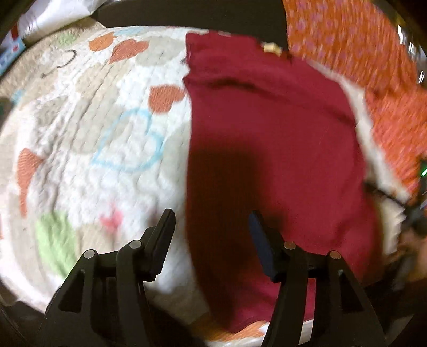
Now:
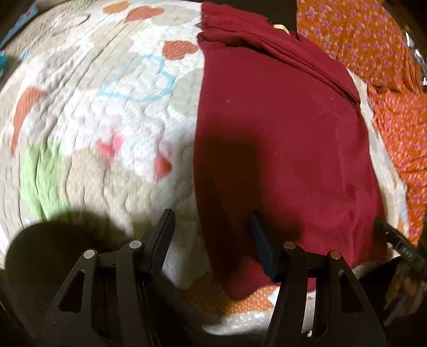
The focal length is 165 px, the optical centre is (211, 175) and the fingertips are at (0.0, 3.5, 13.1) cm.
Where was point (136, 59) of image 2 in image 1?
[123, 116]
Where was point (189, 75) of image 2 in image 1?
[177, 132]
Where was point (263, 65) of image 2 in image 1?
[252, 108]
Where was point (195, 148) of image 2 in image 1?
[188, 220]
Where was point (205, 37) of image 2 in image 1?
[191, 80]
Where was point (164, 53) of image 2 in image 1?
[150, 105]
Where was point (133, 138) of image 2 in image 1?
[131, 213]
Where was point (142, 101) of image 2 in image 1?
[135, 170]
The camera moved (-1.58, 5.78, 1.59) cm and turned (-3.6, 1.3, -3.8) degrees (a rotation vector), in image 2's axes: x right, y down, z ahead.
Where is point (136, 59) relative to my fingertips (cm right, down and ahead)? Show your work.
Same point in image 1: (123, 116)
Lens distortion: too large to triangulate
Estimated depth ≈ 16.7 cm
Right of the camera ≈ -10.3 cm
Down from the camera ≈ -15.8 cm
Offset = (right, down, depth) - fingertips = (-10.3, -15.8, 16.7) - (0.0, 3.5, 13.1) = (-10.3, -19.3, 3.6) cm
Between the fingers? no
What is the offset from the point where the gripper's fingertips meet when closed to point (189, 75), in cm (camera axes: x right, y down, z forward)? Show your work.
Same point in image 1: (177, 132)
Lens distortion: too large to triangulate
Estimated depth ≈ 17.8 cm
Right of the camera ≈ -2.7 cm
Down from the camera ≈ -12.4 cm
Offset = (right, down, depth) - fingertips = (-2.7, -12.4, 17.8) - (0.0, 3.5, 13.1) = (-2.7, -15.9, 4.7) cm
Between the fingers? no
